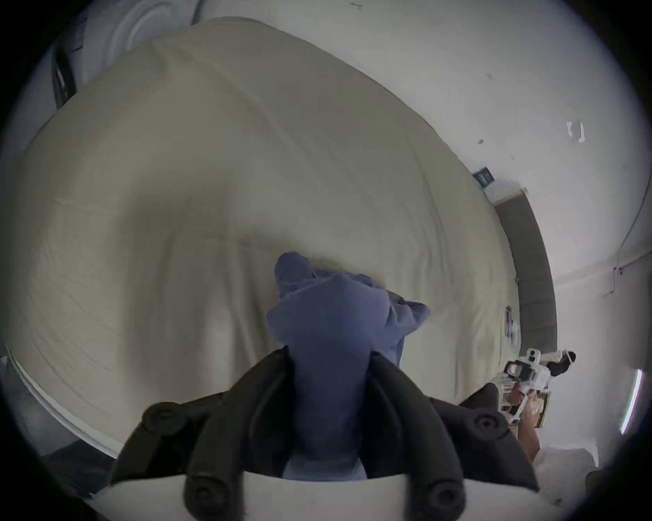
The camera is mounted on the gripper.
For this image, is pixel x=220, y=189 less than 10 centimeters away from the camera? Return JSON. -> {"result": false}
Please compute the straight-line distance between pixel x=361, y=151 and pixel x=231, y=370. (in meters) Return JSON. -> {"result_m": 0.367}
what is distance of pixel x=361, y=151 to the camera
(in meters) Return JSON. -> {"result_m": 0.313}
